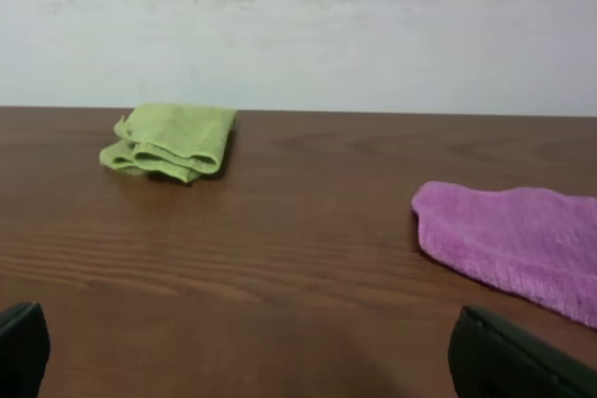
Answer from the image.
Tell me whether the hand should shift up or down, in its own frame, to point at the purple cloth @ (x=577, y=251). Go down.
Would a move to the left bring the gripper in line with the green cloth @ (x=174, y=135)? yes
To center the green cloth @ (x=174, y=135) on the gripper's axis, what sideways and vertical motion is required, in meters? Move 0.077 m left and 0.104 m down.
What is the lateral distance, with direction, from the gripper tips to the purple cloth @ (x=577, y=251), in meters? My estimate is 0.267 m right.
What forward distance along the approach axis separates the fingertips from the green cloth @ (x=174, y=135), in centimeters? Looks like 38.1 cm.
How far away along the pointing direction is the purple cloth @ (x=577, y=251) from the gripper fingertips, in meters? 0.216 m or so.
